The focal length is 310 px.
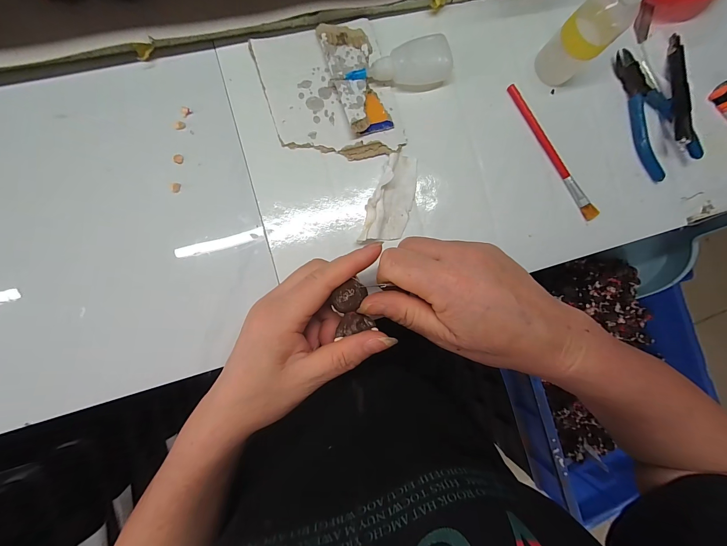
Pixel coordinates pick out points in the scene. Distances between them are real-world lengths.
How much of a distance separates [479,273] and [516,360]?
0.058m

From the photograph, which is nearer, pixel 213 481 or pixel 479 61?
pixel 213 481

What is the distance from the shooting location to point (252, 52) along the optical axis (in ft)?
0.823

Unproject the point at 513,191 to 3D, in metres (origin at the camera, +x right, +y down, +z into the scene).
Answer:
(0.138, -0.075, 0.281)

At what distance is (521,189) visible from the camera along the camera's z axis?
28.2cm

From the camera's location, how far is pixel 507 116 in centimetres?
27.9

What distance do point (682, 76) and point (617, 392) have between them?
1.052 ft

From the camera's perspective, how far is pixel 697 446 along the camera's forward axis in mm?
207

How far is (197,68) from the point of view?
24.8 centimetres

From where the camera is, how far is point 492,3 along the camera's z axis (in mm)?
285

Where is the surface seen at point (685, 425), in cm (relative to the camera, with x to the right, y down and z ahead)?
(21.4, 10.1, 20.3)

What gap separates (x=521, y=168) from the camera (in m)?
0.281

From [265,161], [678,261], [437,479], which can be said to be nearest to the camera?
[437,479]

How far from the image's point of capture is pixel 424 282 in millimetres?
183

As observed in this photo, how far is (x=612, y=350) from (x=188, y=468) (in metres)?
0.286

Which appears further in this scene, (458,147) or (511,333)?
(458,147)

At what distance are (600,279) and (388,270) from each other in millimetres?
653

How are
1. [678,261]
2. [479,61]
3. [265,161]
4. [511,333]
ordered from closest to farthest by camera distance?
[511,333], [265,161], [479,61], [678,261]

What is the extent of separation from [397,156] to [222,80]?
0.511 feet

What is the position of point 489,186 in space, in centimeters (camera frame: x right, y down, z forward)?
(11.5, -7.9, 27.9)

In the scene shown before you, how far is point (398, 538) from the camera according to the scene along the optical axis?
18.3 centimetres

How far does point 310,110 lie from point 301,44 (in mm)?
56

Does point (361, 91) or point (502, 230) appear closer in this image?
point (361, 91)
